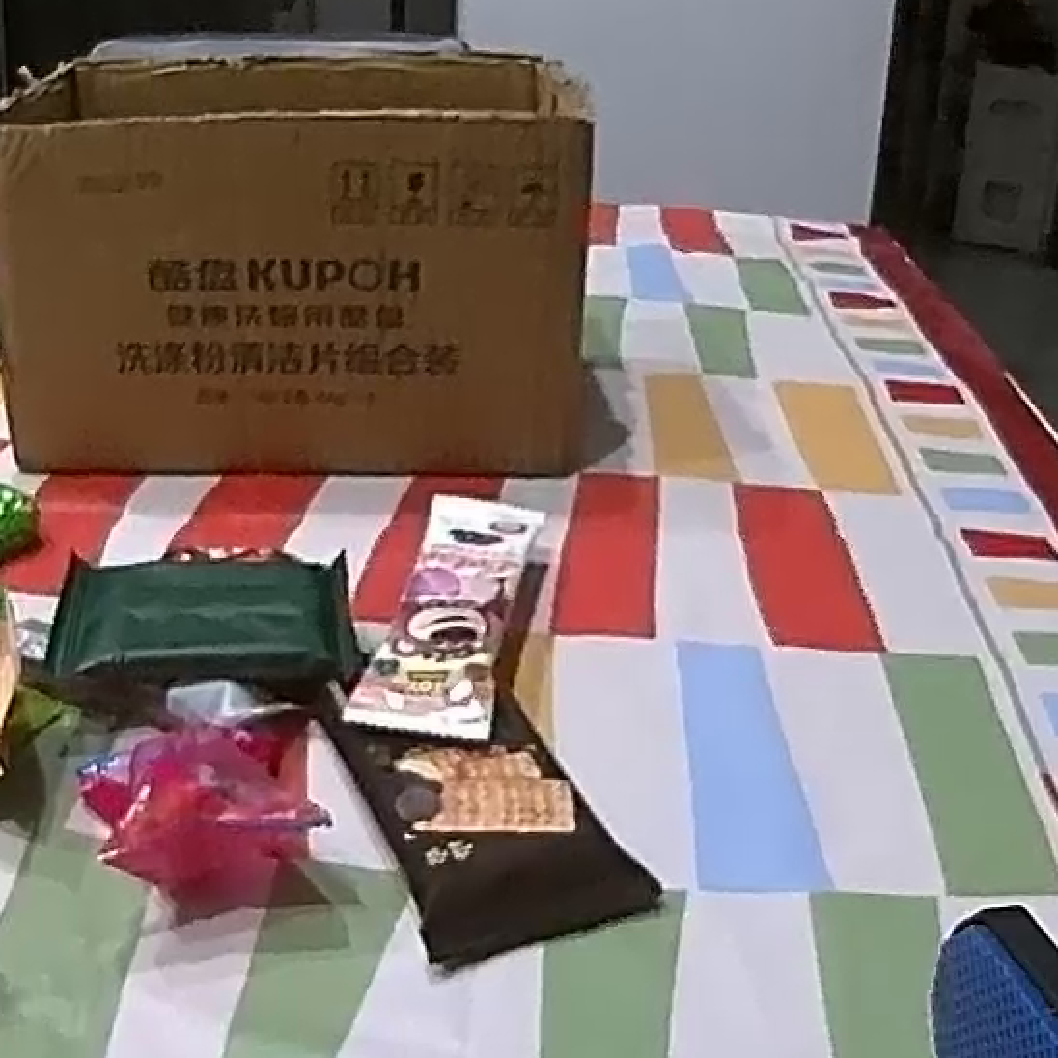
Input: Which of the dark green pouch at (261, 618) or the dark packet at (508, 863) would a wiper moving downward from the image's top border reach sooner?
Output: the dark green pouch
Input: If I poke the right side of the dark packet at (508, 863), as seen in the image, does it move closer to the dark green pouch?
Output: yes
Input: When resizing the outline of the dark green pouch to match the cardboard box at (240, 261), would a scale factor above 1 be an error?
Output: no
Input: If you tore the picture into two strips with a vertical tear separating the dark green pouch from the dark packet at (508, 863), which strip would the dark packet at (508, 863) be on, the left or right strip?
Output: right
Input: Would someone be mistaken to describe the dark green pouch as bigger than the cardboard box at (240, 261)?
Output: yes
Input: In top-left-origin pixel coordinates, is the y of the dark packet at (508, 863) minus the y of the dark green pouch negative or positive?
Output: positive
